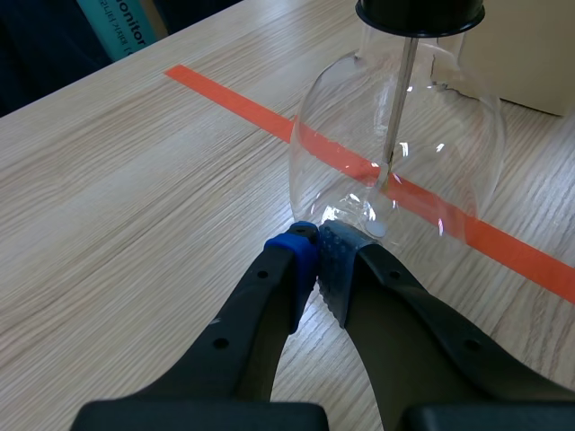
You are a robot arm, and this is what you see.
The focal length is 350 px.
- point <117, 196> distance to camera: 24 cm
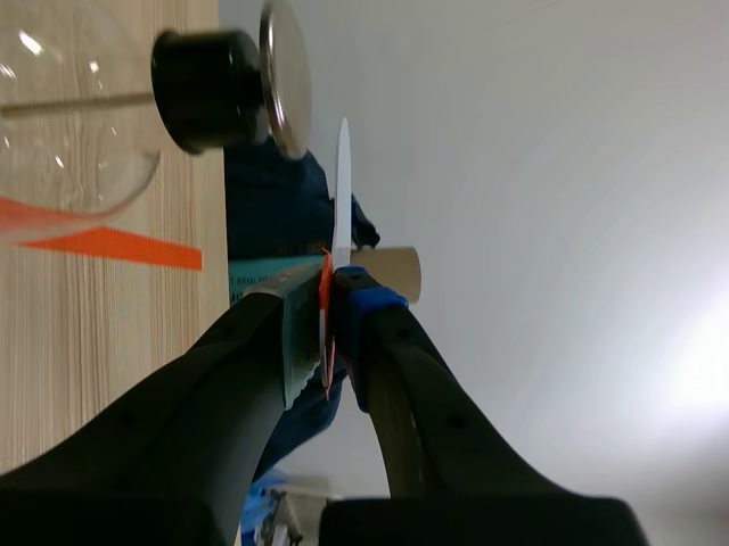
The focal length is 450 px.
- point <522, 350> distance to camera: 134 cm
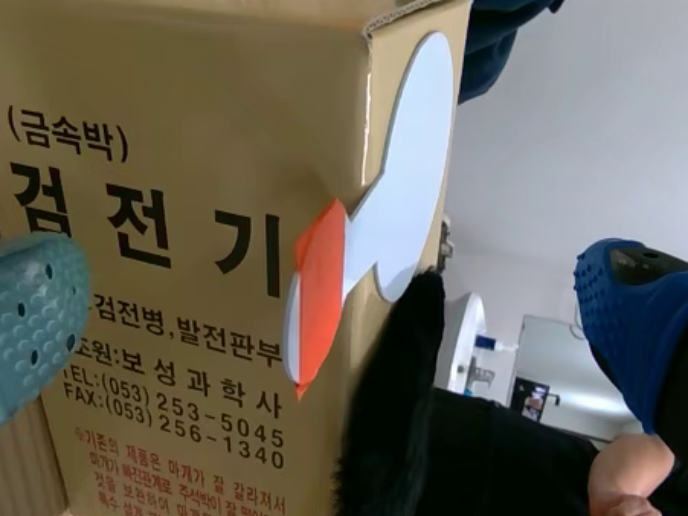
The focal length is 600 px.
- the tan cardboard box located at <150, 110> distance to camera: 12 cm
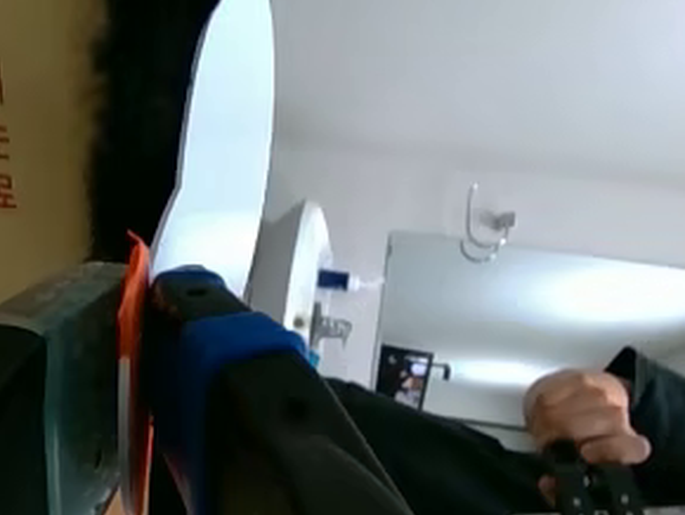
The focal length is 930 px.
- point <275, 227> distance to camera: 220 cm
